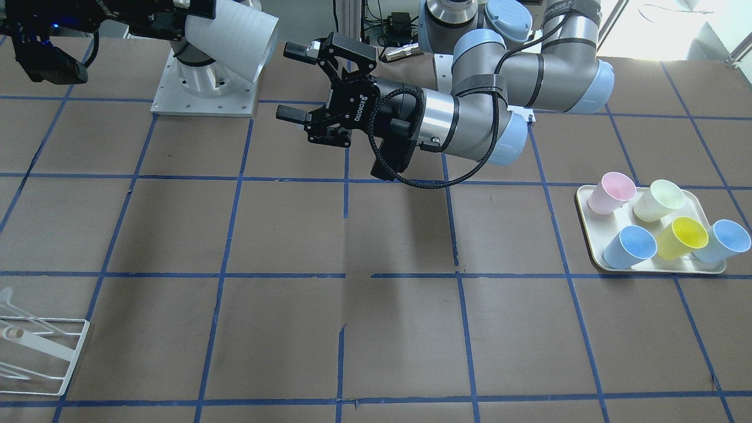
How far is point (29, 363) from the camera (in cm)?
73.8
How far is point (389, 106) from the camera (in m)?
0.50
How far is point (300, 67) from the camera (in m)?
1.15
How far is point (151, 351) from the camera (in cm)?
76.5
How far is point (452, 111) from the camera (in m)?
0.51
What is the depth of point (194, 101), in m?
1.05
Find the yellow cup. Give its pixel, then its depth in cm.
(684, 234), 88.4 cm
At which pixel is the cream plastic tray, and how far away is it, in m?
(618, 240), 0.846 m
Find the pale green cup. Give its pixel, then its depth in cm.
(663, 197), 93.1 cm
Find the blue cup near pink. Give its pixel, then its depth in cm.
(633, 244), 87.4 cm
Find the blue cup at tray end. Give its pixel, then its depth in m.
(727, 237), 0.879 m
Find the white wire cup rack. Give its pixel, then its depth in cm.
(34, 342), 65.2 cm
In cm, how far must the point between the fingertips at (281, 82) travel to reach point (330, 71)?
6.9
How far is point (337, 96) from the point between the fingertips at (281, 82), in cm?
7.1
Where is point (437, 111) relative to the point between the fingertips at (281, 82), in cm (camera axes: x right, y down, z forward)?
19.3, 3.5, 0.5
